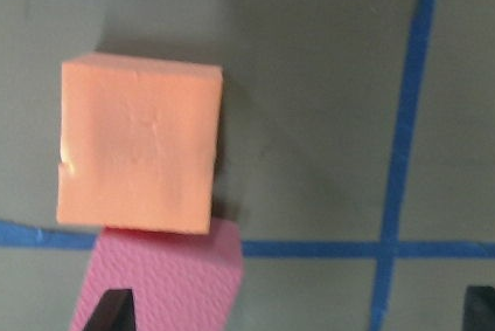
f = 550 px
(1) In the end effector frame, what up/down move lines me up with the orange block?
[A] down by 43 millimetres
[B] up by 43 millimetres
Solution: B
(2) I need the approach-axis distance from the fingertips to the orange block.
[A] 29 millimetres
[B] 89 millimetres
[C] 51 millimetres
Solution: C
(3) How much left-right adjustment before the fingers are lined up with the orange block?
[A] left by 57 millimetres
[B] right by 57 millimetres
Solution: A
